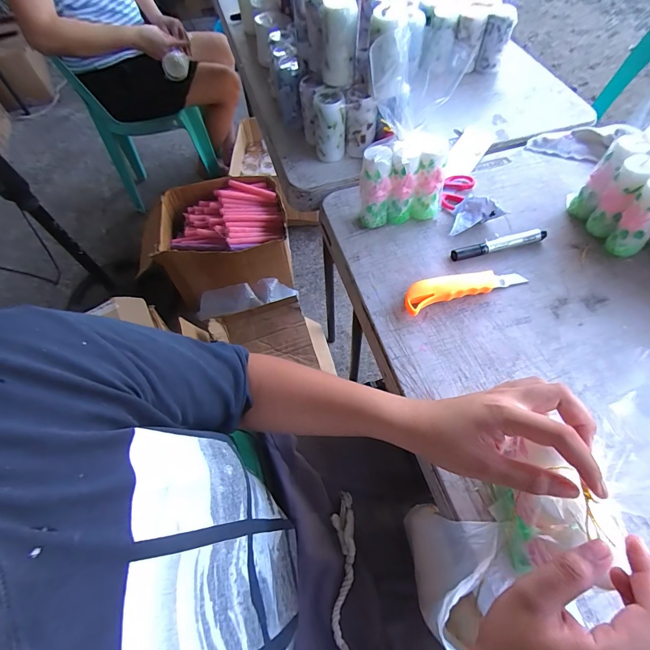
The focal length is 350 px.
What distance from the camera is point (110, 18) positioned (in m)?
1.09

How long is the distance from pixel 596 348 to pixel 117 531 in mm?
511

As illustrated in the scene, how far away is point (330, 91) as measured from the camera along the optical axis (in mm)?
570

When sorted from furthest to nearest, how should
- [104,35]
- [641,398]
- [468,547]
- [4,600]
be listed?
[104,35], [641,398], [468,547], [4,600]

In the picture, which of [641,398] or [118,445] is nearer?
[118,445]

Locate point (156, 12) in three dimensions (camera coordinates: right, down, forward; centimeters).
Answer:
(-50.1, -93.0, 107.1)

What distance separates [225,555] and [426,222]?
1.608 ft

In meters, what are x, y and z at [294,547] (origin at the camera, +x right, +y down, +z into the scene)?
(-0.034, 0.246, 0.385)

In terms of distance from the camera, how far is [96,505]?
7.26 inches

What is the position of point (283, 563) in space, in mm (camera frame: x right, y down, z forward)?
(-41, 234, 341)

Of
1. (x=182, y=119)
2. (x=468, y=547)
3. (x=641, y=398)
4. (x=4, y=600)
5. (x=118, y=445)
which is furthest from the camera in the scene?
(x=182, y=119)

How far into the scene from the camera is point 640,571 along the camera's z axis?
208 millimetres

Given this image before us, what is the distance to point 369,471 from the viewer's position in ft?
1.92

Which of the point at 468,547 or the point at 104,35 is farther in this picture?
the point at 104,35

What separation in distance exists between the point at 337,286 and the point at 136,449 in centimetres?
119.4

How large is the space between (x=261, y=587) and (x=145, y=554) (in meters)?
0.12

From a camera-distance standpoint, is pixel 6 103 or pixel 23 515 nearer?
pixel 23 515

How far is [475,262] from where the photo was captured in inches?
19.70

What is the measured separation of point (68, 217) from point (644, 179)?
1.85m

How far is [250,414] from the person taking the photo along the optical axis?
0.38 m

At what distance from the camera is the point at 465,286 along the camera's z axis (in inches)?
18.15

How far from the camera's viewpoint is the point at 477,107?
712mm

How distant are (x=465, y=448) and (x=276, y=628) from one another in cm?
20.3
